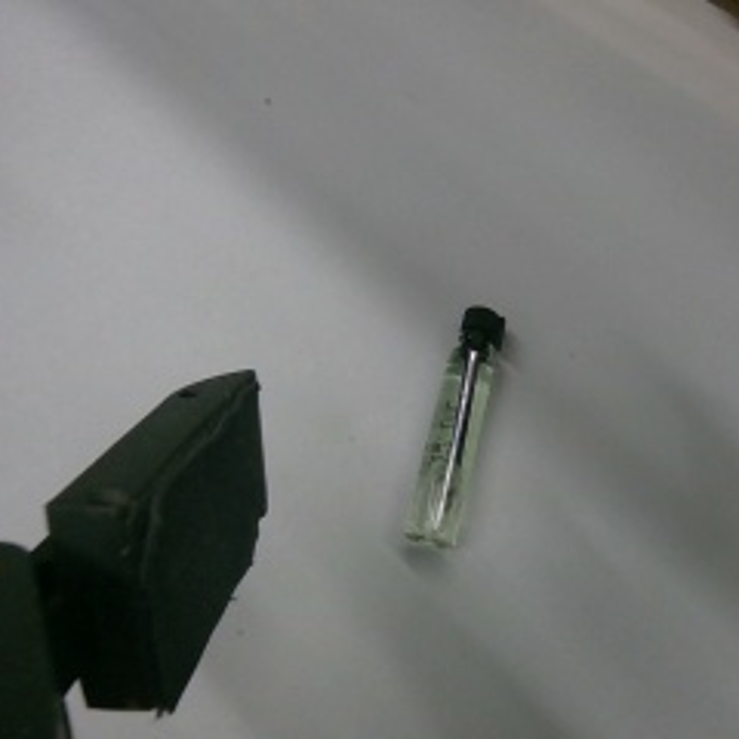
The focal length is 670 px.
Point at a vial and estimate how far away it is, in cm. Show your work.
Pixel: (432, 521)
Edges: (428, 544), (487, 308)
Apparent size = √((487 - 428)² + (544 - 308)²) = 243 px
Real size ≈ 5.1 cm
Distance = focal length · real size / apparent size = 670 · 5.1 / 243 = 14.1 cm
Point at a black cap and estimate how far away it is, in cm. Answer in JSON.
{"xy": [484, 321], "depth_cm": 14.5}
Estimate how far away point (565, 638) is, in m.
0.124
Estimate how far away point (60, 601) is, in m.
0.065
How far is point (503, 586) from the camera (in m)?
0.128
